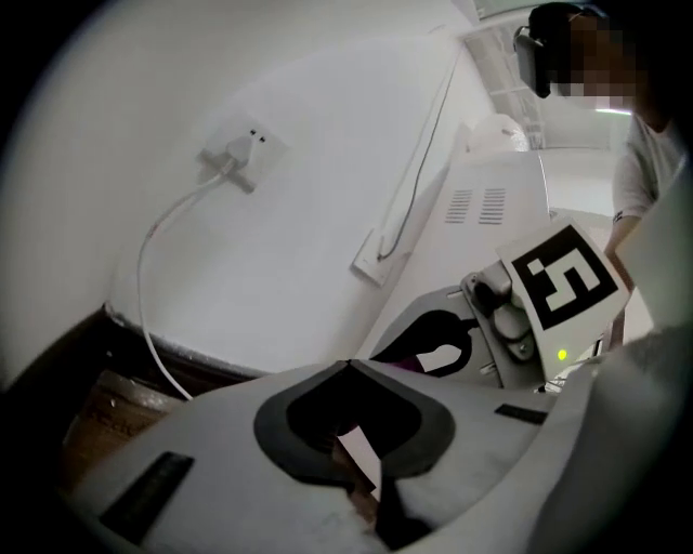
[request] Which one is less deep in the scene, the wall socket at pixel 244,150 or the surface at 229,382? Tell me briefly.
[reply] The wall socket at pixel 244,150, I think.
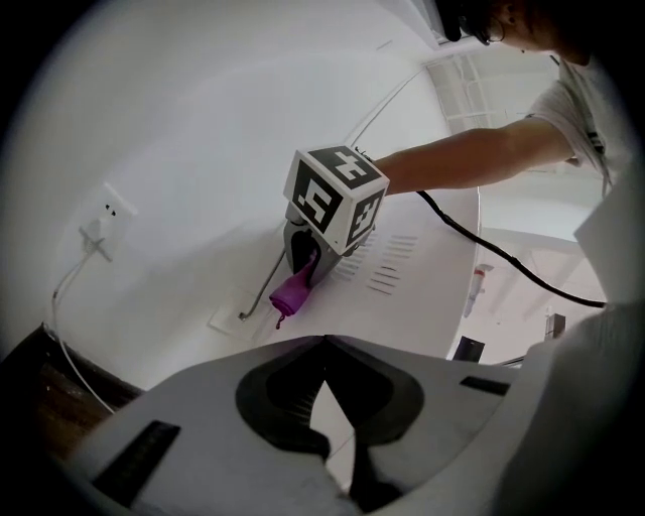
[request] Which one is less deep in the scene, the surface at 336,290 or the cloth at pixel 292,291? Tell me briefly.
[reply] The cloth at pixel 292,291, I think.
